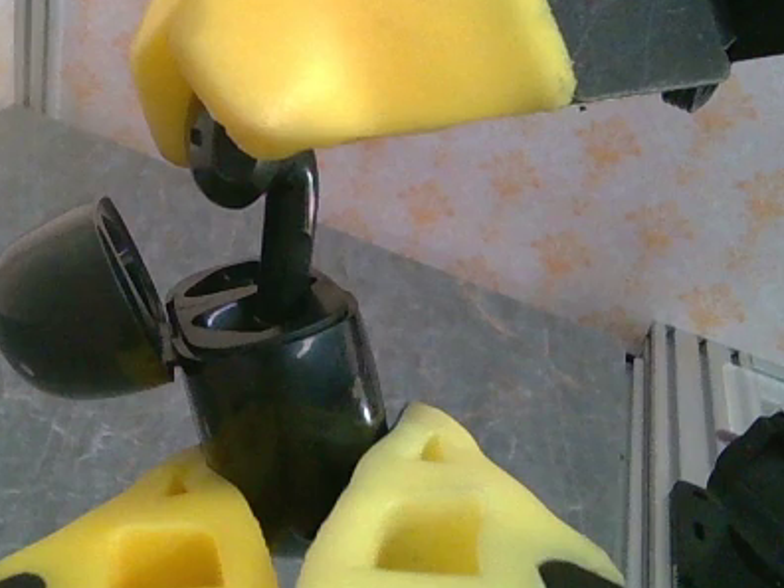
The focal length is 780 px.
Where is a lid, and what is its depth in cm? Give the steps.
Position in the image: (76, 311)
Edges: (37, 230), (112, 394)
Size in the image = sqrt((112 - 37)^2 + (394 - 230)^2) = 180 px
Real size: about 2.4 cm
Distance = focal length * real size / size in the image = 780 * 2.4 / 180 = 10.4 cm
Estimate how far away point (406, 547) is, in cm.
7.9
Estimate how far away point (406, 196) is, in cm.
80.9
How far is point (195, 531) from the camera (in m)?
0.078
